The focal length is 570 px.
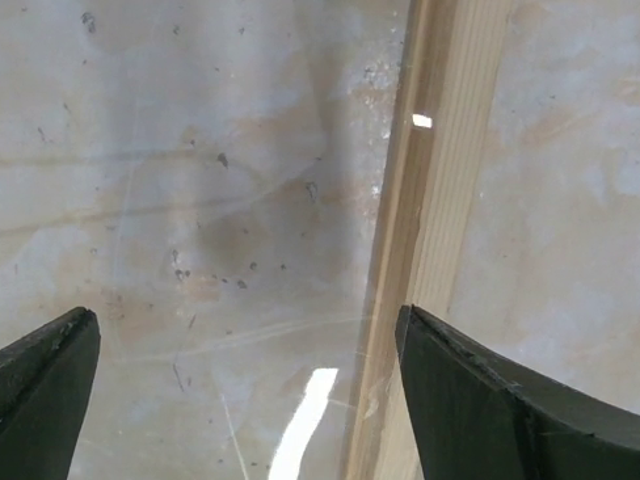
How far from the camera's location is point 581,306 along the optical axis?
21.0 centimetres

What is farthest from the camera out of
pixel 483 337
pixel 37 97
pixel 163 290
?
pixel 483 337

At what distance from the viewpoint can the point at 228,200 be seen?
0.599ft

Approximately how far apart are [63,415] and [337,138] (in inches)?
4.42

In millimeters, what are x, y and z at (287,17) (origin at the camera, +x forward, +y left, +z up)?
(168, 10, 66)

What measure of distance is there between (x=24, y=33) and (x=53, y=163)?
1.54 inches

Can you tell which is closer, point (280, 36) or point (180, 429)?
point (280, 36)

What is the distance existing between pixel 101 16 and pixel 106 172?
1.84 inches

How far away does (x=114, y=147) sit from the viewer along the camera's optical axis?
173 mm

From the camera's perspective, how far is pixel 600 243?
0.667 feet

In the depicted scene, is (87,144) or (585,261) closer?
(87,144)

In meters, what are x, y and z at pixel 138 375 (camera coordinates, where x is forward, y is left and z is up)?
(0.198, 0.065, -0.049)

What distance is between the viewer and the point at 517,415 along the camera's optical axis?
8.6cm

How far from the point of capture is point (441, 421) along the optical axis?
118 mm

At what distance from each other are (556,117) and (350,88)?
6.7cm

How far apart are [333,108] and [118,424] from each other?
13.7cm

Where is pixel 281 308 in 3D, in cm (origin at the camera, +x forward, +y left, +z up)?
(19.7, 1.4, -2.4)

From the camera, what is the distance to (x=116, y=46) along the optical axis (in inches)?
6.44

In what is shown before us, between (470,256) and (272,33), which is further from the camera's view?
(470,256)

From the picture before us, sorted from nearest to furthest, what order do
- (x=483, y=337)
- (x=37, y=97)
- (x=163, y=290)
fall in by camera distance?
(x=37, y=97) → (x=163, y=290) → (x=483, y=337)

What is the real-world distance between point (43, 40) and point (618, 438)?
0.555 feet

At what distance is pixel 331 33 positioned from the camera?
171 millimetres

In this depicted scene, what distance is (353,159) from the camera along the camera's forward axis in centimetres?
18.3
